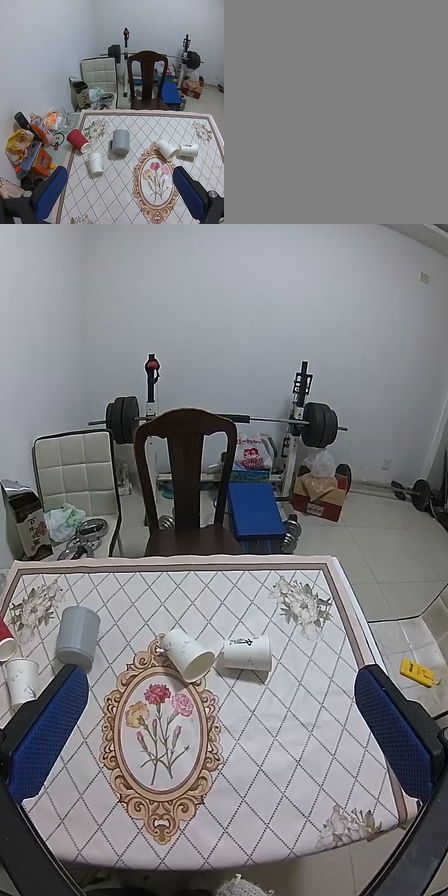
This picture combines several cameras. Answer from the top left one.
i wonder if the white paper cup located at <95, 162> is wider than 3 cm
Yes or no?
Yes

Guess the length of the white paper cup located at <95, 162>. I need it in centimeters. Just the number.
10.0

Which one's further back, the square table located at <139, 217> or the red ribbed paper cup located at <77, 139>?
red ribbed paper cup

